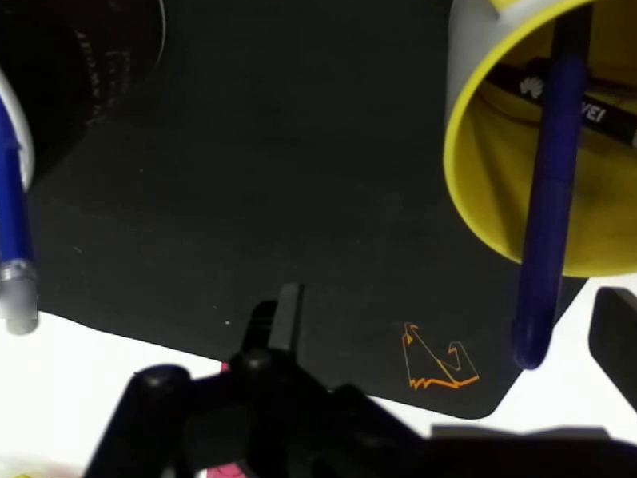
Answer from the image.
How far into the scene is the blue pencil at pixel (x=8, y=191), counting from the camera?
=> 159 millimeters
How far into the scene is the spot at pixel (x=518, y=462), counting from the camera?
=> 90 millimeters
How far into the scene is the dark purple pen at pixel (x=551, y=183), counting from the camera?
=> 157 millimeters
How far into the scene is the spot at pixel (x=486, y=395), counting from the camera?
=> 377 millimeters
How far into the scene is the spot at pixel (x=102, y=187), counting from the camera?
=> 323 millimeters
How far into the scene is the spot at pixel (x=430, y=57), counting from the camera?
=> 238 millimeters
